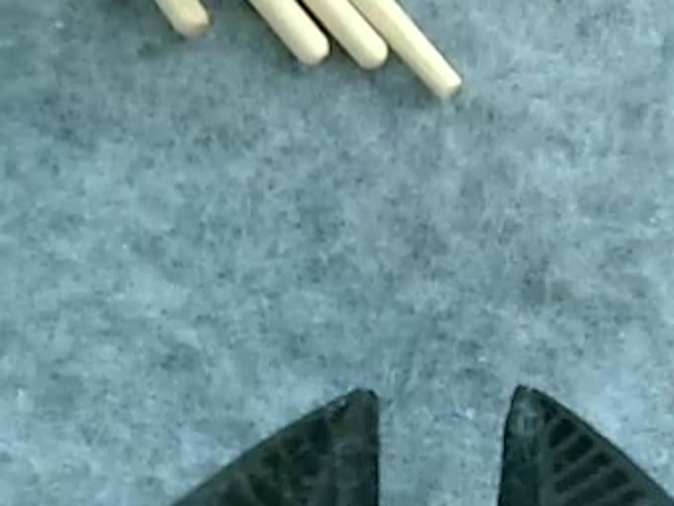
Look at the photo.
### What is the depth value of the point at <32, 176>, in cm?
14.6

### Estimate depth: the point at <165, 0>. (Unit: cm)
14.5

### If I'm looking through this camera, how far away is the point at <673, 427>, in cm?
13.4

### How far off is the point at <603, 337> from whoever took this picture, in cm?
13.6

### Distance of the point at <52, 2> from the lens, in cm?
15.0

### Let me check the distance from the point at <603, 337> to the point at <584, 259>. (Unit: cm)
1.2

